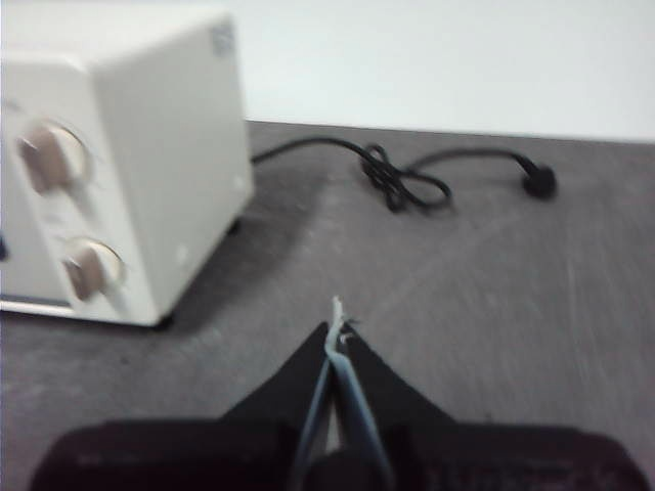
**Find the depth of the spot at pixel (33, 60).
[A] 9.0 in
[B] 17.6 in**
[A] 9.0 in

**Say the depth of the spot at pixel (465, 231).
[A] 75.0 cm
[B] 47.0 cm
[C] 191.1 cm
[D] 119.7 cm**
[B] 47.0 cm

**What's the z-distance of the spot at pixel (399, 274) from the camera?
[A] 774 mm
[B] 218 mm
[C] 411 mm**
[C] 411 mm

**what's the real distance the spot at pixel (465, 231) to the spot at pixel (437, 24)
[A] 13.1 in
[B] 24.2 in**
[A] 13.1 in

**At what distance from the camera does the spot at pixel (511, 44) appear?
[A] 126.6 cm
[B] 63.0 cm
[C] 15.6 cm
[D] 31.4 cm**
[B] 63.0 cm

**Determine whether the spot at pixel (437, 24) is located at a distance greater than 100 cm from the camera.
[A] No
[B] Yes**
[A] No

